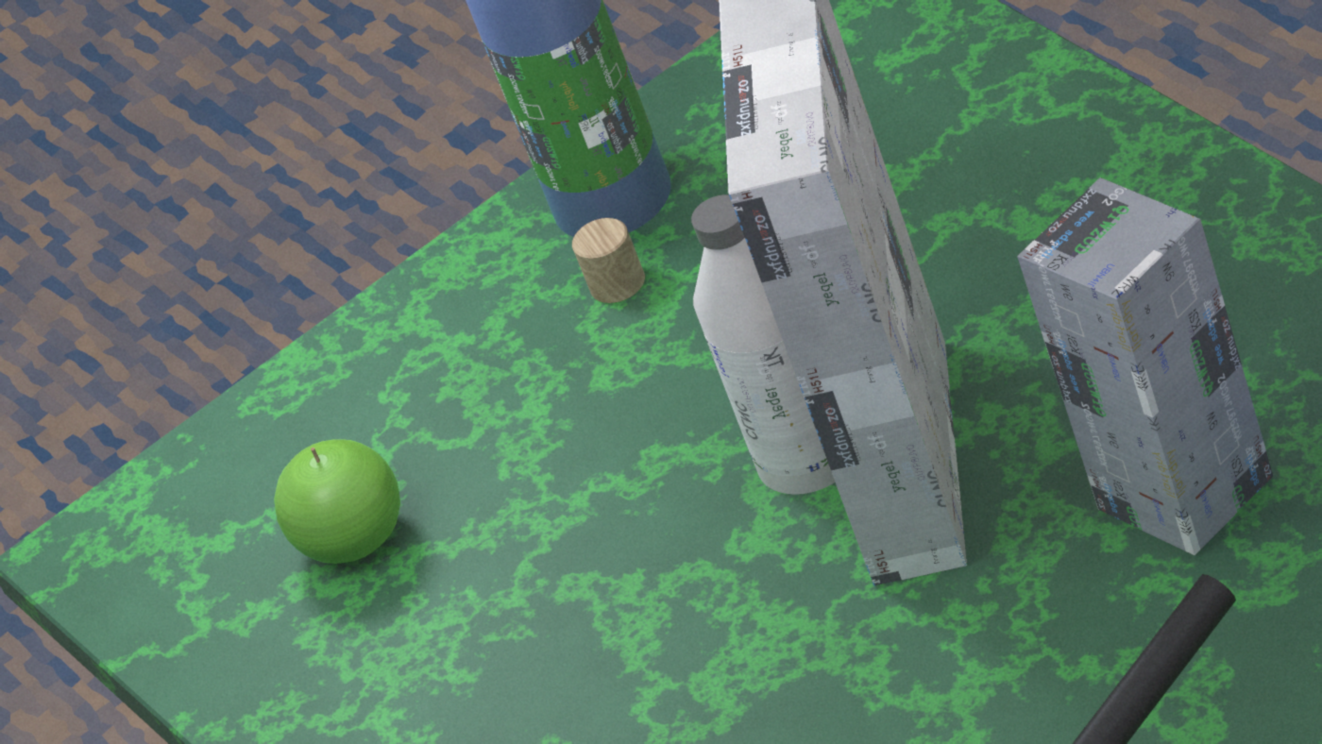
**Question:** Can you estimate how far the bottle at pixel (754, 357) is from the cylinder at pixel (608, 260) in m? Tell me briefly.
**Answer:** Going straight from the cylinder at pixel (608, 260) to the bottle at pixel (754, 357) covers 0.24 m.

**Question:** camera to the cylinder at pixel (608, 260) distance pls
Report lengths in m. Tell me briefly.
**Answer:** The cylinder at pixel (608, 260) has a depth from the camera of 2.86 m.

**Question:** how far point (747, 419) from the box at pixel (1146, 363)
Report lengths in m. Tell me briefly.
**Answer:** A string stretched from point (747, 419) to the box at pixel (1146, 363) would measure 0.28 m.

**Question:** Determine whether the bottle at pixel (754, 357) is positioned at a distance of less than 5.3 m from the camera. Answer yes or no.
**Answer:** Yes.

**Question:** Could you work out the distance between point (864, 17) and point (601, 23) in m? Tell me briefly.
**Answer:** The segment joining point (864, 17) and point (601, 23) has a length of 0.23 m.

**Question:** how far is point (160, 172) from point (876, 258) in real life
Report lengths in m. Tell me briefly.
**Answer:** A straight line from point (876, 258) to point (160, 172) would be 2.12 m long.

**Question:** I need the actual distance from point (1190, 397) to point (381, 472), not the on-screen one. Report lengths in m. Tell me briefly.
**Answer:** Between point (1190, 397) and point (381, 472), the distance is 0.49 m.

